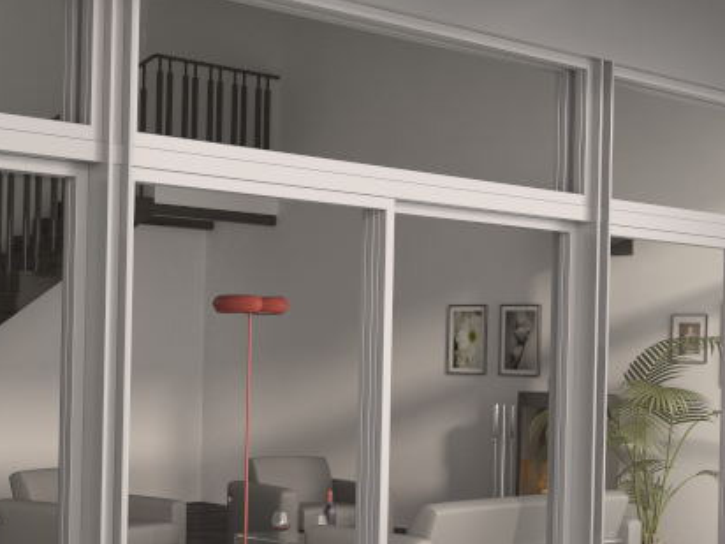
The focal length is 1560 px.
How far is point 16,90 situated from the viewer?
14975 millimetres

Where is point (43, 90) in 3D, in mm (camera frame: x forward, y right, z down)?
(15203, -3135, -1784)

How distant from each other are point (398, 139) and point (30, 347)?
148 inches

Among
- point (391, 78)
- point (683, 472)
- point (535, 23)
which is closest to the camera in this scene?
point (535, 23)

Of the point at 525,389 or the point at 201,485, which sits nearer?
the point at 525,389

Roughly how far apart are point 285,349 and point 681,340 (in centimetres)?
478

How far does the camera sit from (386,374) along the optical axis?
7218 millimetres

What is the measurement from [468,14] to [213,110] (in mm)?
8062

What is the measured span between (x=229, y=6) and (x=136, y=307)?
122 inches

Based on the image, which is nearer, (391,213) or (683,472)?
(391,213)

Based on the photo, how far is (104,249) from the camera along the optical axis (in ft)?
19.6

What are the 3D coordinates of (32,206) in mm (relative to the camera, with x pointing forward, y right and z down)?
(13869, -2966, -591)

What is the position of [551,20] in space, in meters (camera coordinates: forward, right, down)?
(8.10, 0.94, -1.27)

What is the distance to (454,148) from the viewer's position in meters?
13.3

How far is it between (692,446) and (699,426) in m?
0.15

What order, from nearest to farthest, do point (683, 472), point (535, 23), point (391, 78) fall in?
point (535, 23)
point (683, 472)
point (391, 78)

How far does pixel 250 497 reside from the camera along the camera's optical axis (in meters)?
11.1

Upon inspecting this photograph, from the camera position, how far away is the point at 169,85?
13813mm

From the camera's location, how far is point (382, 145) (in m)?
13.9

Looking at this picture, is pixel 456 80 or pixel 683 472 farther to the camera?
pixel 456 80

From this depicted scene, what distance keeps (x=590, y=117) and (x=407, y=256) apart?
5.29 meters

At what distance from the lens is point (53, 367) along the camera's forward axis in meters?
14.0

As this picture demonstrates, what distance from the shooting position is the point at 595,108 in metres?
8.43
